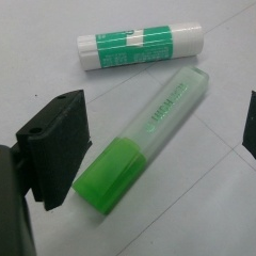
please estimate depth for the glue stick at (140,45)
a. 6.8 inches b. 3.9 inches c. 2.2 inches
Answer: a.
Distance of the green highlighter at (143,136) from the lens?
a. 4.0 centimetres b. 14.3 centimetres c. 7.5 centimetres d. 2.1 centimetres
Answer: b.
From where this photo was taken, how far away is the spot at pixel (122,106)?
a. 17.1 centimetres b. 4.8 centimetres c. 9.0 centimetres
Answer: a.
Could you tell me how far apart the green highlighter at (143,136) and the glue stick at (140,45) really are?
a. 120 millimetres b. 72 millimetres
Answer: b.
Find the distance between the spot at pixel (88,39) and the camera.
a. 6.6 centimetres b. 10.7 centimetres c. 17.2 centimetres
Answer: c.
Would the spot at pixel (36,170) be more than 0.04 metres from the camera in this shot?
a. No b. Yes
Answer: b.
